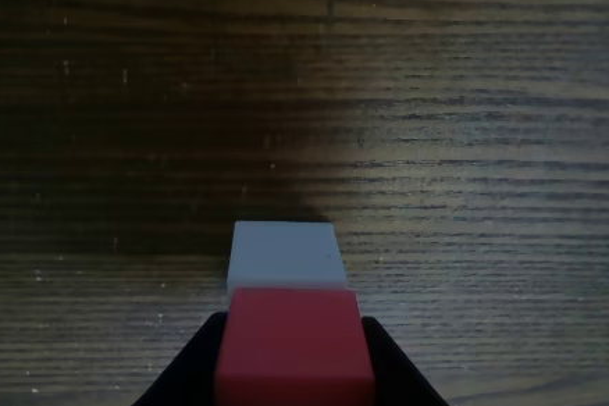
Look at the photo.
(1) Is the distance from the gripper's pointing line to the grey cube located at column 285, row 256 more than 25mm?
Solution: No
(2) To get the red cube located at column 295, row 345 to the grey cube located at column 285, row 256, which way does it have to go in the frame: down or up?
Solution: Up
